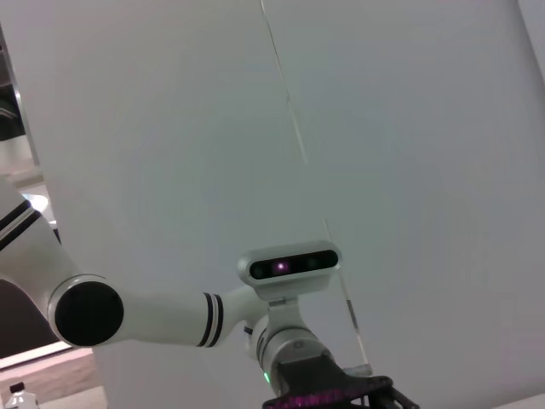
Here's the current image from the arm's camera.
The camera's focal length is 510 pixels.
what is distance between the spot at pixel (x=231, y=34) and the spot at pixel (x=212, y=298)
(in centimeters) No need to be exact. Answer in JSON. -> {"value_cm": 42}
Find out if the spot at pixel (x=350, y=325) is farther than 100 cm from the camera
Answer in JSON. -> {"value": false}
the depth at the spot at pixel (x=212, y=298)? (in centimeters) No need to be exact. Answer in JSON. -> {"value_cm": 56}
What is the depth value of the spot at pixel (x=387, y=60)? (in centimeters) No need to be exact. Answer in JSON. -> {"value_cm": 78}
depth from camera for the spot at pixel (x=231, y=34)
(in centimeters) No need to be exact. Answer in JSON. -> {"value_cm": 78}
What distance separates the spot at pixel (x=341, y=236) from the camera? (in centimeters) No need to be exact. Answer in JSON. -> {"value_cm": 78}
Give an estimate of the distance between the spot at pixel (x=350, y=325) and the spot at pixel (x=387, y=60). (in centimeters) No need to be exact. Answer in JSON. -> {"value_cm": 40}
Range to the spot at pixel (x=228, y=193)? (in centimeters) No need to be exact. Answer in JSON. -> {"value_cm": 77}
